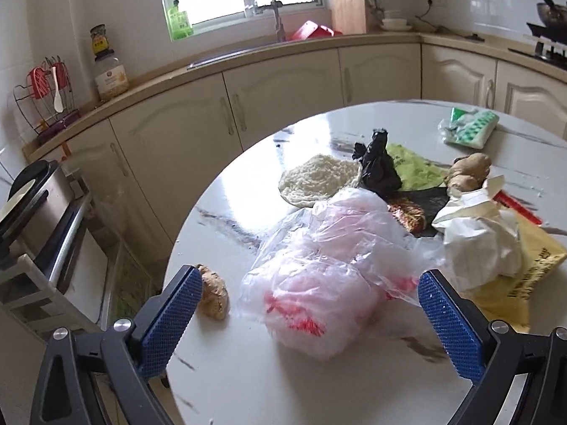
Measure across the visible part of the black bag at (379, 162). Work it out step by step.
True size ≈ 2.9 cm
Opposite edges: (360, 169), (392, 159)
Size in pixels = √((392 - 360)² + (169 - 159)²) = 34 px
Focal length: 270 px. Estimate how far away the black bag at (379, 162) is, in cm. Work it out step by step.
Depth = focal length × true size / size in pixels = 270 × 2.9 / 34 = 23.0 cm
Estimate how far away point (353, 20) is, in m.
0.97
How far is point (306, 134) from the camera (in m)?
0.36
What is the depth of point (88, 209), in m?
0.62
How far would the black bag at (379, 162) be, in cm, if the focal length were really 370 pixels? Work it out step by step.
Depth = focal length × true size / size in pixels = 370 × 2.9 / 34 = 31.6 cm
